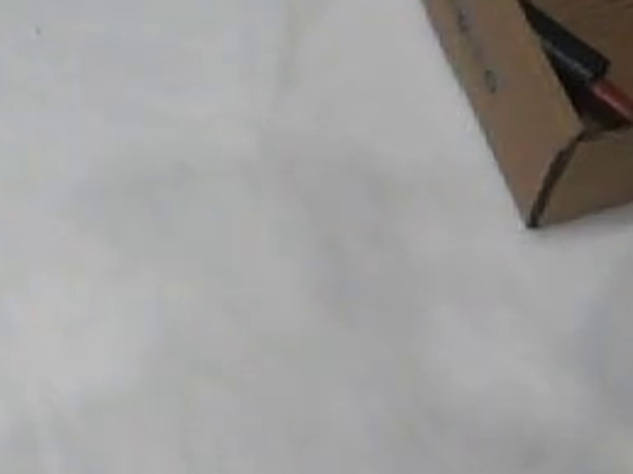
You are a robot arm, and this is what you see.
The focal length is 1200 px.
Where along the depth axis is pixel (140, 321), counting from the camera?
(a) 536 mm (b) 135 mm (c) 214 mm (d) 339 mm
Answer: (d) 339 mm
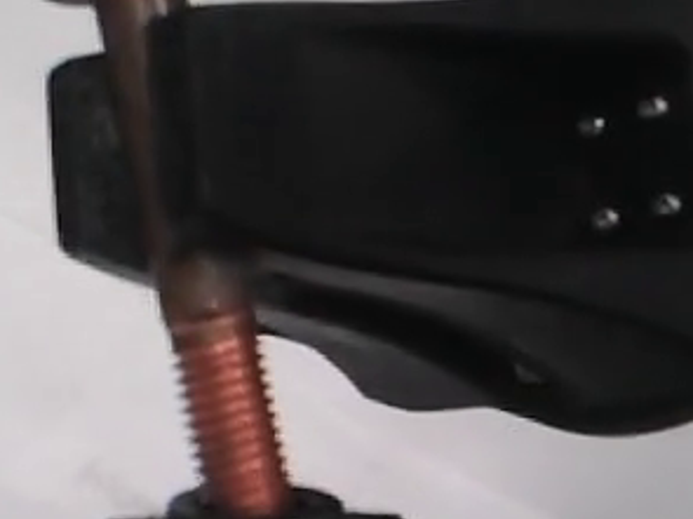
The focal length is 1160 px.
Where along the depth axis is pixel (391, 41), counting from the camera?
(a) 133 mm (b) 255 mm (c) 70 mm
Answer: (a) 133 mm
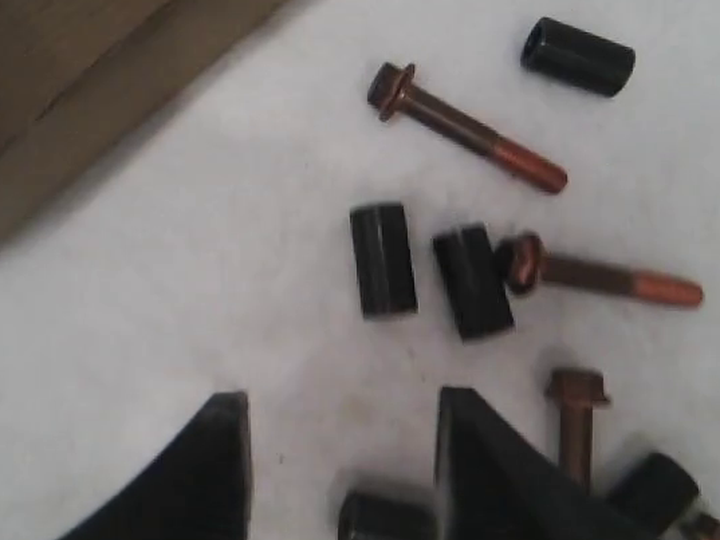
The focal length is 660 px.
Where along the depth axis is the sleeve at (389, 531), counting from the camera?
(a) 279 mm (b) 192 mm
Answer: (b) 192 mm
